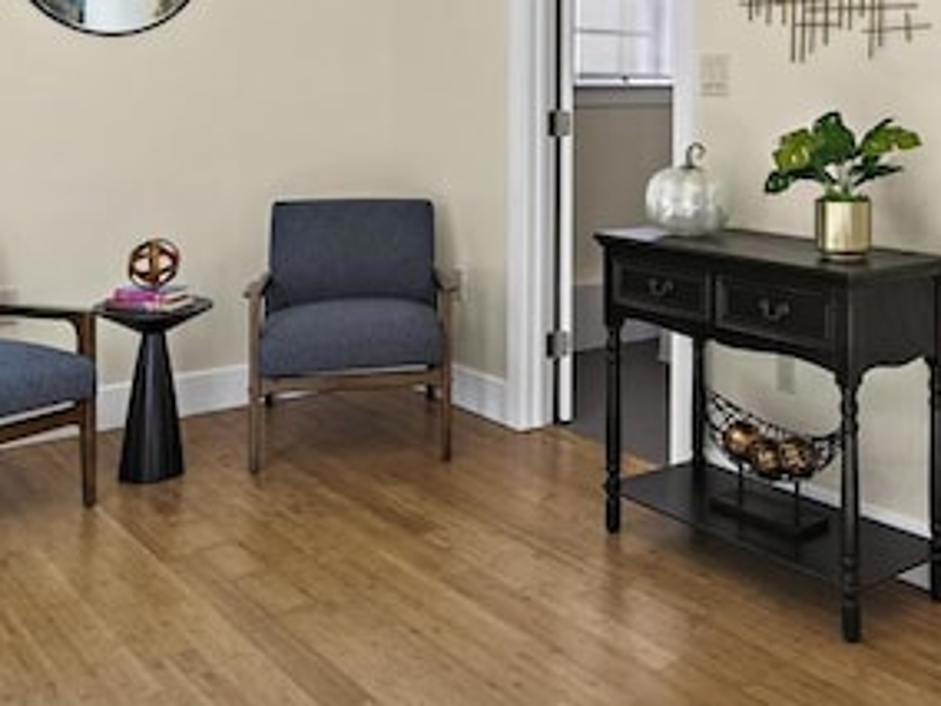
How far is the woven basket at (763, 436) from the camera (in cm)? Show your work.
Edges: (709, 418), (835, 460)
Actual size: about 33.1 cm
Size in pixels = sqrt((835 - 709)^2 + (460 - 418)^2) = 133 px
Focal length: about 1260 px
Distance from the camera = focal length * actual size / size in pixels = 1260 * 33.1 / 133 = 313.6 cm
